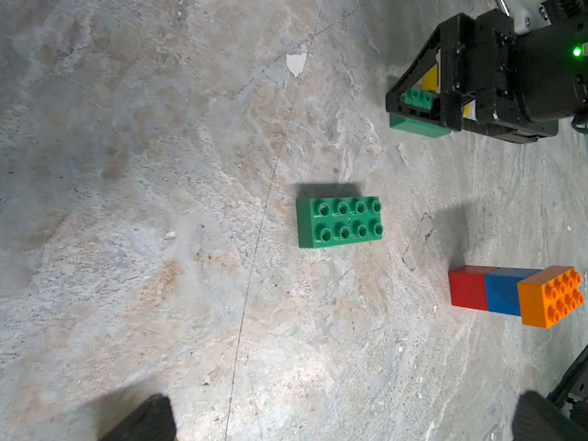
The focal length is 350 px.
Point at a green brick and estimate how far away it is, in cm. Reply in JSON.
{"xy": [344, 219], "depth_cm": 25.0}
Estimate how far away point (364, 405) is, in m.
0.274
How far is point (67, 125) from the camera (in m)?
0.173
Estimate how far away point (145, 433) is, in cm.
8.1
